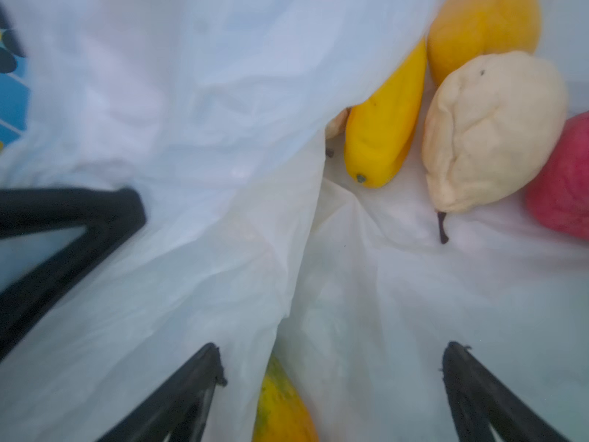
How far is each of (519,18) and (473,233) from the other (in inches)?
4.96

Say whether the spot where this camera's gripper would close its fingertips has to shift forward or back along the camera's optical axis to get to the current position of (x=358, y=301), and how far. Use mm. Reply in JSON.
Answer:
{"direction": "forward", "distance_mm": 60}

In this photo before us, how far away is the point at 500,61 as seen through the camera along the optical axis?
11.3 cm

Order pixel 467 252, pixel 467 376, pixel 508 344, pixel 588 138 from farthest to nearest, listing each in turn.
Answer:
pixel 467 252 → pixel 508 344 → pixel 588 138 → pixel 467 376

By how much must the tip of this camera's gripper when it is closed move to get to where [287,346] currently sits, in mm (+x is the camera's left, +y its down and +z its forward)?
(15, 24, 62)

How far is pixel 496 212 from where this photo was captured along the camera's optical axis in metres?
0.15

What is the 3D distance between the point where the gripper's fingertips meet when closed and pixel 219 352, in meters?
0.04

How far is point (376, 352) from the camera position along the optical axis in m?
0.14

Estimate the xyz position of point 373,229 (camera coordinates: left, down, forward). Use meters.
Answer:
(-0.057, 0.006, 0.168)

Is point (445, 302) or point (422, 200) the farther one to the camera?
point (422, 200)

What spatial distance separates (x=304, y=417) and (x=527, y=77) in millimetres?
199

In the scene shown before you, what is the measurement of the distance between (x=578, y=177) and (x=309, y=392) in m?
0.18

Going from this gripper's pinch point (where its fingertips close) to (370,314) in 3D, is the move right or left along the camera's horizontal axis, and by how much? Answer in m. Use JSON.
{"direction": "right", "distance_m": 0.036}

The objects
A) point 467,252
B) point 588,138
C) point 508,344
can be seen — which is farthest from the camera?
point 467,252

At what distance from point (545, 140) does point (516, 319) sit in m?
0.09

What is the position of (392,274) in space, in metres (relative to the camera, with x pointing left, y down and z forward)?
(-0.065, 0.032, 0.155)

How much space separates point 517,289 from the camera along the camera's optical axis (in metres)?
0.13

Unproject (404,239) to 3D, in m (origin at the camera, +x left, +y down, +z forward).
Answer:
(-0.076, 0.012, 0.161)

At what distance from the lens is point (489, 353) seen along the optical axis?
0.13 meters

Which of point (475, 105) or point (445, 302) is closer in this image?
point (475, 105)

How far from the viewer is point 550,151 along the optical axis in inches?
4.42

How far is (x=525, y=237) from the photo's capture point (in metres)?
0.14

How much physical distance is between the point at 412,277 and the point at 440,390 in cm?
5.8

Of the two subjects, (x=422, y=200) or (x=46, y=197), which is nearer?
(x=46, y=197)

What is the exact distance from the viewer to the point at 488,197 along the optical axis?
0.423 ft

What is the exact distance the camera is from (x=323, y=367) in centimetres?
14.7

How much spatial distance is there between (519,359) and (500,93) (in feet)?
0.43
